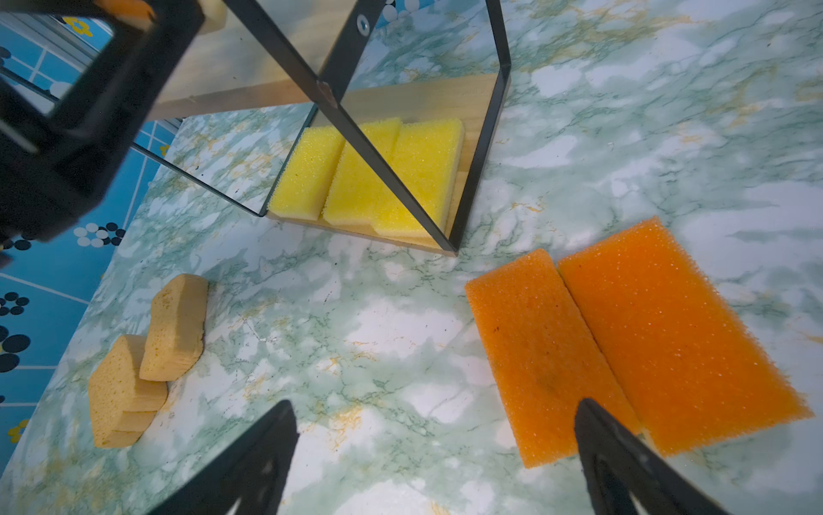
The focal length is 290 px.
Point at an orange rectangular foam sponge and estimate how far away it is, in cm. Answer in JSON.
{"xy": [550, 369], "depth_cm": 18.1}
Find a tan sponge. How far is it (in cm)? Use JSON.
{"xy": [127, 399], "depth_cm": 31.8}
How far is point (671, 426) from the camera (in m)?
0.15
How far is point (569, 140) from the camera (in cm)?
26.0
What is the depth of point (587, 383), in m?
0.17
